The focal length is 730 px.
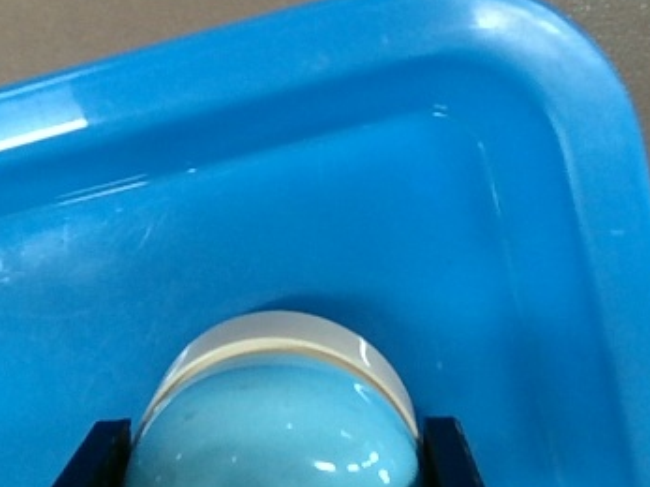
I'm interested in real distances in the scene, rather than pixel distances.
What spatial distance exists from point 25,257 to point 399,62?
0.330ft

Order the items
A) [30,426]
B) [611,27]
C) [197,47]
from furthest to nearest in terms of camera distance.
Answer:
[30,426]
[611,27]
[197,47]

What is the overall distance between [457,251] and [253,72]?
6.3cm

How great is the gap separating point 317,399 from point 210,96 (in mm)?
59

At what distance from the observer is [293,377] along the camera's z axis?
0.138 m

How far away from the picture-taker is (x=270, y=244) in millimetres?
165

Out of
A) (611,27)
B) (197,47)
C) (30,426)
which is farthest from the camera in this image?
(30,426)

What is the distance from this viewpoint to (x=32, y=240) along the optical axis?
0.555ft

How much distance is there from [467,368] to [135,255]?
0.080 metres

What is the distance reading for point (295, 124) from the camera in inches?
5.93

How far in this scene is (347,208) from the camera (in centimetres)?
16.2

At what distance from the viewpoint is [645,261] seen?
0.130m

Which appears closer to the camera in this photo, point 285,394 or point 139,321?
point 285,394

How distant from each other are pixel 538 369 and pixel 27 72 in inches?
5.30

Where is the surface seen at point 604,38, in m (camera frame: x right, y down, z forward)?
(0.060, -0.044, 0.153)

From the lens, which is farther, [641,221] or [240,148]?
[240,148]

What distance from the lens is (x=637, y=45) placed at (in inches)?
6.03

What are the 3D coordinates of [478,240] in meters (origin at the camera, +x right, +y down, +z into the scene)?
(0.034, -0.001, 0.160)

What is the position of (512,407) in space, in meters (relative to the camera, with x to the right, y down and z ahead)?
(0.042, 0.036, 0.166)

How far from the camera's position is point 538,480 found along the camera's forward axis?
6.63 inches

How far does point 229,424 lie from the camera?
0.132 m

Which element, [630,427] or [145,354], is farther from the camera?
[145,354]

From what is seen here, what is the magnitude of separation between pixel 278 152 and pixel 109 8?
2.01 inches
